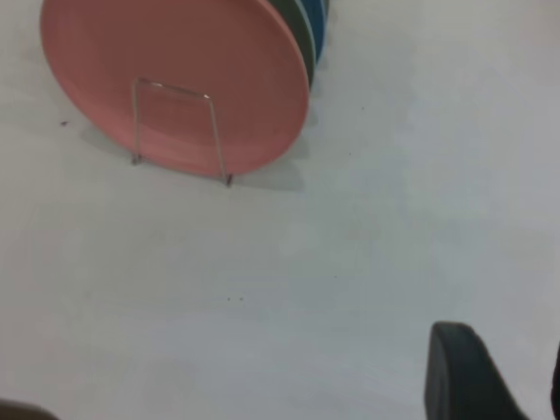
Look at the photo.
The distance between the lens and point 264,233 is 490 millimeters.
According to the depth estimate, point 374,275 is 478 millimeters from the camera.
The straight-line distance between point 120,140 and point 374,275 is 243 millimeters.
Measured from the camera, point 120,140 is 501 millimeters away.
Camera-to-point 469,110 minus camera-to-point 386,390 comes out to 156 millimeters.
